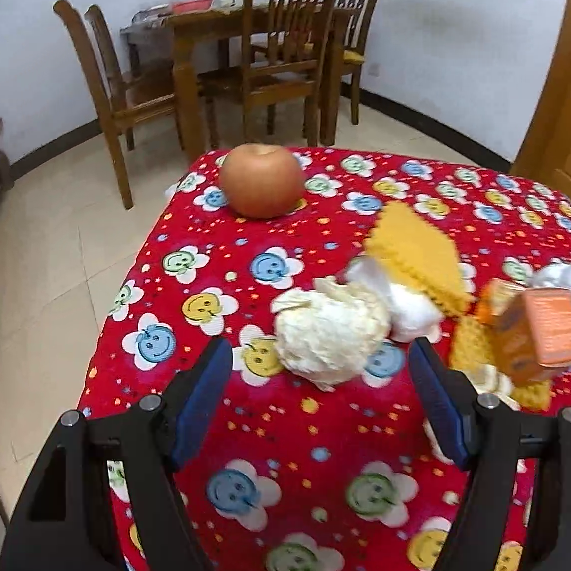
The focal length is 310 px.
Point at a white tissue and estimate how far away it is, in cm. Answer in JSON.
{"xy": [328, 330], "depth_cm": 14.5}
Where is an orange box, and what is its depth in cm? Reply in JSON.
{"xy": [538, 341], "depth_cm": 13.2}
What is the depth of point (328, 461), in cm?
14.1
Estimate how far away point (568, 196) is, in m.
1.37
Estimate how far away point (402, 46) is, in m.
1.56
